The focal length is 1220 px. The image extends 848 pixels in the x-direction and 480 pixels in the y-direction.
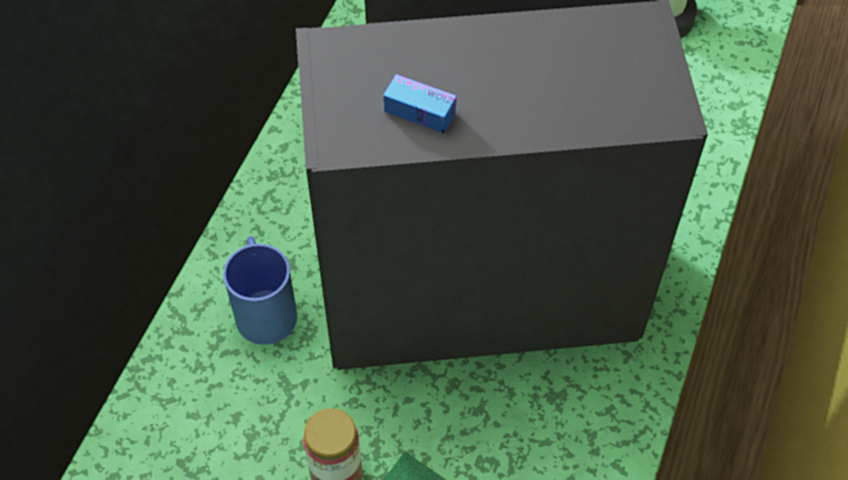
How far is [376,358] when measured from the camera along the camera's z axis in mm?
1514

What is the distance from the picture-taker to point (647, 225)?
1.32m

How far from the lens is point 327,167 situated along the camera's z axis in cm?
117.4

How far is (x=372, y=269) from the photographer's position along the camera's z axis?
4.380ft

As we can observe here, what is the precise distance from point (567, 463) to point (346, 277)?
1.193 ft

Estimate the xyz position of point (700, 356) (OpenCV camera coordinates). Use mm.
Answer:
(527, 222, 2319)

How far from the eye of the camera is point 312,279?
63.02 inches

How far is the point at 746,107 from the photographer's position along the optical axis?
1.76 metres

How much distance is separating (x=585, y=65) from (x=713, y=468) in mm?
1176

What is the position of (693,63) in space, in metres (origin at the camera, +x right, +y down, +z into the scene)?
(0.399, -0.262, 1.803)

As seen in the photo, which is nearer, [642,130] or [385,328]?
[642,130]

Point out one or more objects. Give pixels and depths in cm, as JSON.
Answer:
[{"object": "mug", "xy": [259, 281], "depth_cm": 156.6}, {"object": "jar", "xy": [332, 446], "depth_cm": 133.8}]

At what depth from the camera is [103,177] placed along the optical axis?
5.447 ft

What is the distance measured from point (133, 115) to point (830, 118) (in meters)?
1.59

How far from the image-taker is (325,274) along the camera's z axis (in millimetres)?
1333

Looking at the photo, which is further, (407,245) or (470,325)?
(470,325)

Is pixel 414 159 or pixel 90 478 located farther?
pixel 90 478

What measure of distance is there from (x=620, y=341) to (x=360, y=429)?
34.8 centimetres
